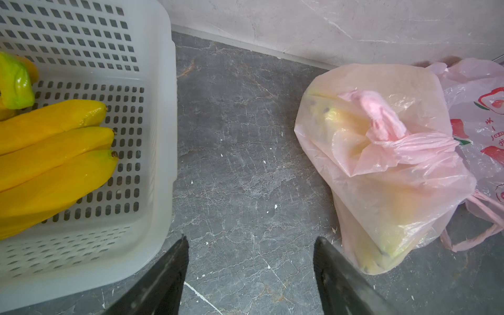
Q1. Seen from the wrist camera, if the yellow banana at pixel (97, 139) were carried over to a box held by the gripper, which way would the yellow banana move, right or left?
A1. Right

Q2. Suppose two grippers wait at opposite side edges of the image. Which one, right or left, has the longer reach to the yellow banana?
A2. Right

